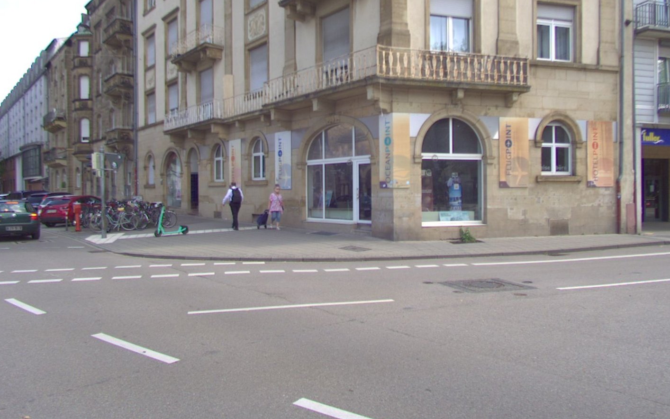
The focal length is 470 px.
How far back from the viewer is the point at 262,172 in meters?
20.2

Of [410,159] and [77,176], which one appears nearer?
[410,159]

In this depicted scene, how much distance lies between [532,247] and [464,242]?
2.01 metres

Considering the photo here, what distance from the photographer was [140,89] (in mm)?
31117

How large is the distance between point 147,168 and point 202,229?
38.4 ft

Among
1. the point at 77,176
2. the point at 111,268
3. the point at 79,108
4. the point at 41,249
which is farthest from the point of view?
the point at 77,176

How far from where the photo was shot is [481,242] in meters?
15.0

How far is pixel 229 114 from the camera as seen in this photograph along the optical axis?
21.0 meters

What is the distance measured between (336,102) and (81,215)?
12335 mm

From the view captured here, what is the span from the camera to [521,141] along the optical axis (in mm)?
15331

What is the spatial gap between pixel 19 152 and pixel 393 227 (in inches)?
3091

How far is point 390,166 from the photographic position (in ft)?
46.6

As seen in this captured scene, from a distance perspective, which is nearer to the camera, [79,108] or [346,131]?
[346,131]

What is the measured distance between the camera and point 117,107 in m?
33.7

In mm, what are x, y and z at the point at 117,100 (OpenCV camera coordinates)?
(-15606, -7588, 33529)

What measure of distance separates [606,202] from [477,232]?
5132 millimetres

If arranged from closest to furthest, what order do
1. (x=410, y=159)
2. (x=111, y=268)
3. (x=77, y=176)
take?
(x=111, y=268) < (x=410, y=159) < (x=77, y=176)

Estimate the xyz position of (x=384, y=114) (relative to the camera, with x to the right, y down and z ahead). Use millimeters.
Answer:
(1458, -2748, 14041)

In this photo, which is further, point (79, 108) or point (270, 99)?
point (79, 108)

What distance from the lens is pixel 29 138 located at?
64765 millimetres

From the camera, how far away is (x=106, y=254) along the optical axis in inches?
578

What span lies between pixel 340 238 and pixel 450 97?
18.6ft

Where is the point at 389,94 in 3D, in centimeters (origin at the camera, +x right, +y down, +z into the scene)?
(163, -333, 1399)
